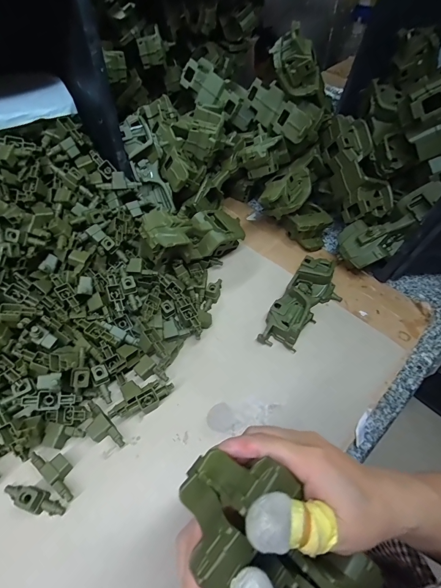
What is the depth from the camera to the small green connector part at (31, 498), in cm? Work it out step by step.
Opposite edges: (4, 488), (64, 512)
Physical span across the line of sight ≈ 6.6 cm
Apparent span = √((64 - 4)² + (512 - 488)²) = 65 px
Focal length ≈ 300 px
Depth = focal length · physical span / apparent span = 300 · 6.6 / 65 = 30.5 cm
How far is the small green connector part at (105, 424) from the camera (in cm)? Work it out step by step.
Opposite edges: (87, 402), (125, 444)
Physical span across the line of sight ≈ 6.5 cm
Apparent span = √((125 - 87)² + (444 - 402)²) = 57 px
Depth = focal length · physical span / apparent span = 300 · 6.5 / 57 = 34.2 cm
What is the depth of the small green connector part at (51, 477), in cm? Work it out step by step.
Opposite edges: (31, 451), (73, 498)
Physical span across the line of sight ≈ 6.7 cm
Apparent span = √((73 - 31)² + (498 - 451)²) = 63 px
Depth = focal length · physical span / apparent span = 300 · 6.7 / 63 = 31.9 cm
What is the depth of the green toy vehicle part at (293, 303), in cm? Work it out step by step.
Opposite edges: (328, 260), (269, 346)
Physical span across the line of sight ≈ 15.7 cm
Apparent span = √((328 - 269)² + (346 - 260)²) = 104 px
Depth = focal length · physical span / apparent span = 300 · 15.7 / 104 = 45.3 cm
